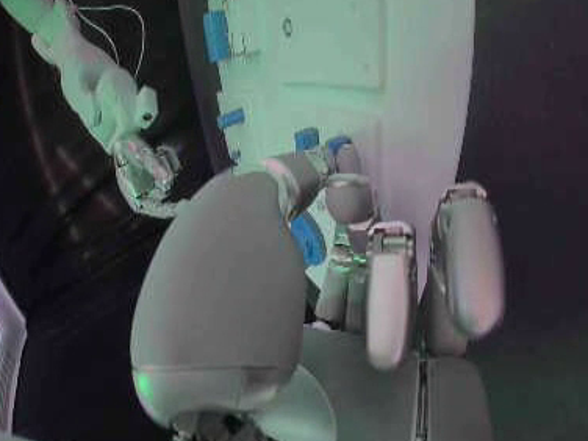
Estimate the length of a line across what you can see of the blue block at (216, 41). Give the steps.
True size ~ 5.8 cm
Endpoints: (214, 11), (218, 59)
Size in the image = sqrt((218 - 214)**2 + (59 - 11)**2) = 48 px
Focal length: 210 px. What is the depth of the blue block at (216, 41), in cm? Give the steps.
Distance from the camera = focal length * true size / size in the image = 210 * 5.8 / 48 = 25.4 cm
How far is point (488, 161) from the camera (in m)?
0.084
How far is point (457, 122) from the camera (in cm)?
9.0
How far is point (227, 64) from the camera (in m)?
0.281
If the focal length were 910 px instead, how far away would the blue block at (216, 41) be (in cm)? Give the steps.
Distance from the camera = focal length * true size / size in the image = 910 * 5.8 / 48 = 110.0 cm
